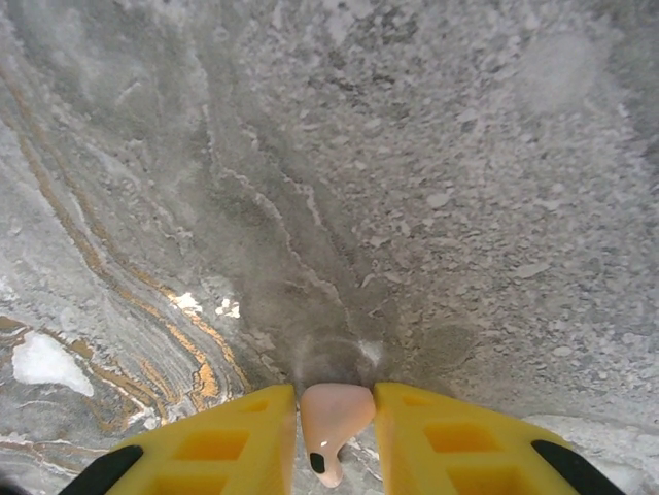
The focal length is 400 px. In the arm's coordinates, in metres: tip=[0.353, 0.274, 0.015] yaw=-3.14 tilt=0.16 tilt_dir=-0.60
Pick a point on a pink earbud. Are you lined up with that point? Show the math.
Pink earbud: pixel (332, 413)
Where the gripper would land: (335, 400)
Gap right in the picture ≈ 0.000 m
Gap up in the picture ≈ 0.004 m
Picture right, in the arm's axes = (cos(yaw), sin(yaw)) = (cos(-3.14), sin(-3.14)) = (-1.000, -0.002)
Picture up, in the arm's axes = (-sin(yaw), cos(yaw)) = (0.002, -1.000)
Move = gap right × picture right + gap up × picture up = 0.000 × (-1.000, -0.002) + 0.004 × (0.002, -1.000) = (0.000, -0.004) m
Goal = tip + move = (0.353, 0.274) + (0.000, -0.004) = (0.353, 0.270) m
Length of the move = √(0.000² + (-0.004)²) = 0.004 m
Lined up (within 0.02 m)? 0.004 < 0.02, so yes
